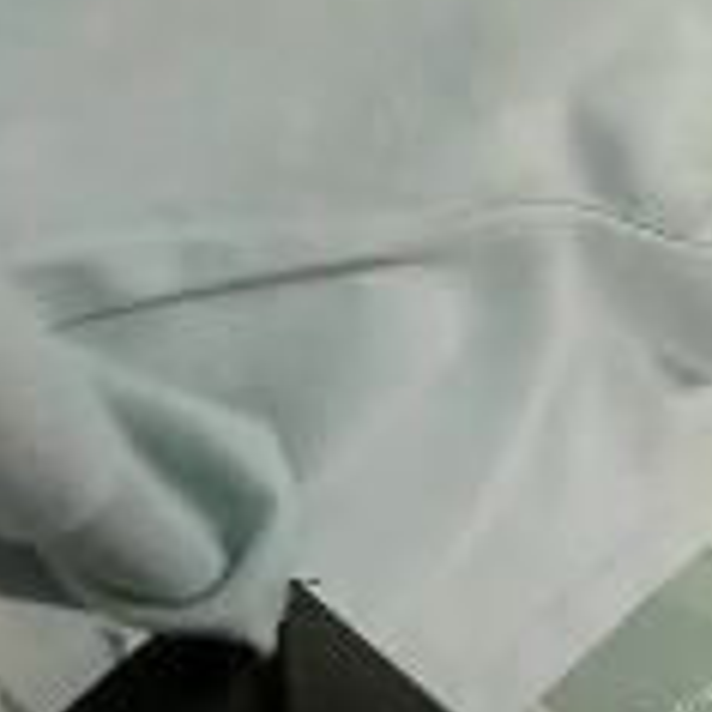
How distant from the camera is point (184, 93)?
15.9 centimetres

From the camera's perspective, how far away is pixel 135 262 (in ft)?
0.54

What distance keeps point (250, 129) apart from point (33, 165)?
1.12 inches

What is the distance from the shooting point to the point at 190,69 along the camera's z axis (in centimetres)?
15.9

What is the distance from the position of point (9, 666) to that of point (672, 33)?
124 millimetres

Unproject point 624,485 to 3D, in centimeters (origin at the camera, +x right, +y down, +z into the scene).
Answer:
(4.6, 2.2, 25.2)

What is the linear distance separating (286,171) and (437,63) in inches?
0.95

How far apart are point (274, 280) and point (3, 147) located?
0.04 metres

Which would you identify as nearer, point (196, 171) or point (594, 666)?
point (196, 171)

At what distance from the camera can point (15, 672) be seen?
0.18 m

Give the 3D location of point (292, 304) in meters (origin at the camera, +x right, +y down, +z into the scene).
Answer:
(-0.008, -0.006, 0.183)

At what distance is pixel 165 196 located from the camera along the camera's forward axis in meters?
0.16

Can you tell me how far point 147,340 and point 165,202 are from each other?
0.66 inches

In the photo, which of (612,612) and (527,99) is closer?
(527,99)

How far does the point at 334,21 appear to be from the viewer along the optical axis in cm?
16.9

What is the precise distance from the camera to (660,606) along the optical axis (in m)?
0.31

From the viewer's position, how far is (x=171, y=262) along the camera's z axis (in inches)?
6.62

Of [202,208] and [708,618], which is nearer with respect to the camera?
[202,208]

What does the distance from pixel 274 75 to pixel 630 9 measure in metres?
0.06

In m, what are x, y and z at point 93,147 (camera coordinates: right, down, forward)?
(-0.028, -0.022, 0.155)

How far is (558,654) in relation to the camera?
271 millimetres
